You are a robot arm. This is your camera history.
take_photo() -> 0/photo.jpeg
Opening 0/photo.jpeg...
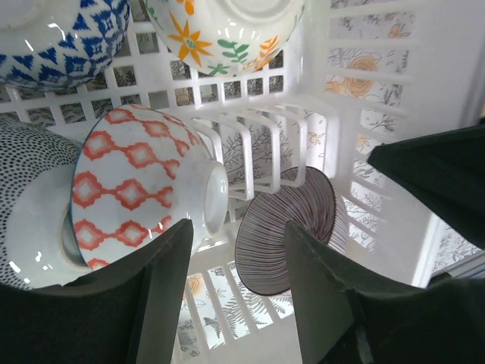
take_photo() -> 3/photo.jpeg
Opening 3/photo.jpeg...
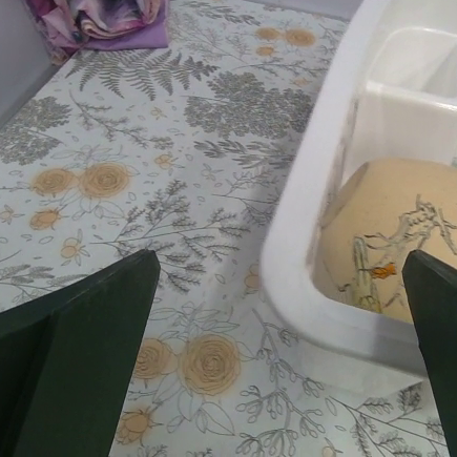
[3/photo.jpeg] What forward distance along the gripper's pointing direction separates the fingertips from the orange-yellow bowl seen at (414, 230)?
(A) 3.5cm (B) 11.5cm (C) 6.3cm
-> (A) 3.5cm
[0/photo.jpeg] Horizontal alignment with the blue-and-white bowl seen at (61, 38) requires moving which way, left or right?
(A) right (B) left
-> (B) left
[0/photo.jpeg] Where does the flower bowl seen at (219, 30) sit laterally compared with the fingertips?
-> left 1.0cm
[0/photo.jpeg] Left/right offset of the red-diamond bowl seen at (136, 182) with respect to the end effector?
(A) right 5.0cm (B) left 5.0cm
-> (B) left 5.0cm
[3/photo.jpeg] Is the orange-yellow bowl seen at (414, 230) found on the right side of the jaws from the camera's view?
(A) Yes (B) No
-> (A) Yes
